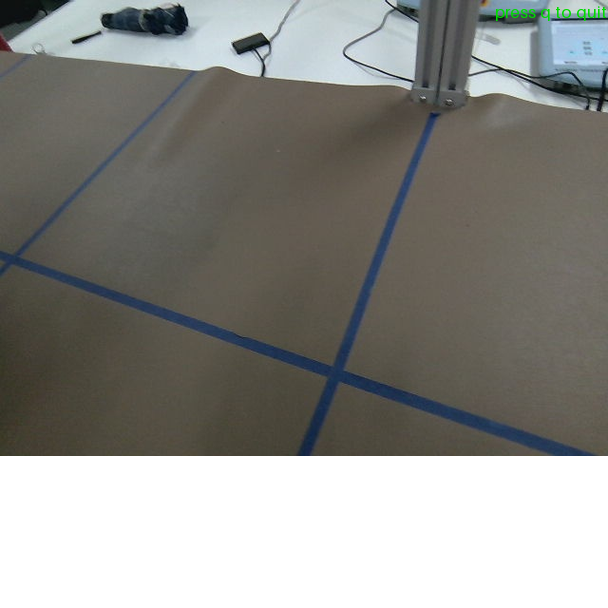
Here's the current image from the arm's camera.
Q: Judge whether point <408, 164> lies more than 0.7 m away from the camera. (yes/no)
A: no
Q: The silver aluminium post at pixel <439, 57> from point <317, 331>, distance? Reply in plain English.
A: ~0.35 m
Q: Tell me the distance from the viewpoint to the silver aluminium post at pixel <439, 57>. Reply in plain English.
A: That's 0.51 m.
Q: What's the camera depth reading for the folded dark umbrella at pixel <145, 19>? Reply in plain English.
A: Close to 1.06 m.
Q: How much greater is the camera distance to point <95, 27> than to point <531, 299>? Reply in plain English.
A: 0.78 m more distance.
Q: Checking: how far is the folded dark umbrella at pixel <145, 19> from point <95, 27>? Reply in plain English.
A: They're about 0.21 m apart.
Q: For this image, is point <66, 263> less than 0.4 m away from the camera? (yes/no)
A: no
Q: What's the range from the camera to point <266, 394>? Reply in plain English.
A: Estimated at 0.37 m.
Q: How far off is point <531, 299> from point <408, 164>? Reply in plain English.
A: Looks like 0.20 m.
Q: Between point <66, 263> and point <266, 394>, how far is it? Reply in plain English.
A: Around 0.29 m.
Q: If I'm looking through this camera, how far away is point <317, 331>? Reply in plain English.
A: Around 0.40 m.
